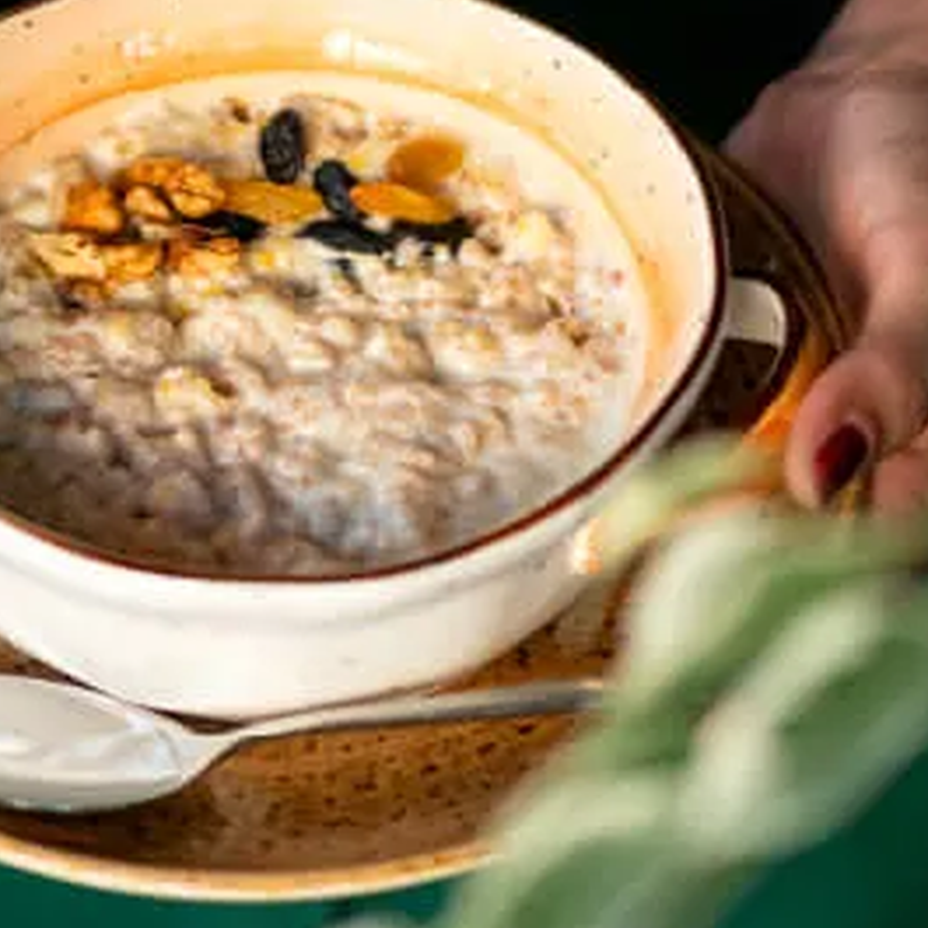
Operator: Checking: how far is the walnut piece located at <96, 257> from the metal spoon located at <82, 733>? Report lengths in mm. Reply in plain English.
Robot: The distance of the walnut piece located at <96, 257> from the metal spoon located at <82, 733> is about 87 mm.
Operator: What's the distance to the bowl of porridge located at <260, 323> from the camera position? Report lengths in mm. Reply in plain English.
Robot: The camera is separated from the bowl of porridge located at <260, 323> by 599 mm.
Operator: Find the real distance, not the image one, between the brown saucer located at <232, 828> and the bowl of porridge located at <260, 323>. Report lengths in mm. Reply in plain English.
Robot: The segment joining the brown saucer located at <232, 828> and the bowl of porridge located at <260, 323> has a length of 87 mm.
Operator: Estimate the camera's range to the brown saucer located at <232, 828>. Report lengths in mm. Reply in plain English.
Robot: From the lens, the brown saucer located at <232, 828> is about 567 mm away.
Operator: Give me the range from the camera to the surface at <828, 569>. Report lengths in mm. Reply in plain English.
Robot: The camera sees the surface at <828, 569> at a depth of 357 mm.
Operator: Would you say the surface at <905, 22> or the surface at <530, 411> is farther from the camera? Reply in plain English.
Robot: Comparing how far the surface at <905, 22> and the surface at <530, 411> are from the camera, the farther is the surface at <905, 22>.
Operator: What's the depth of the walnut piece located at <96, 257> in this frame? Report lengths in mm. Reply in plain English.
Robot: The z-distance from the camera to the walnut piece located at <96, 257> is 610 mm.
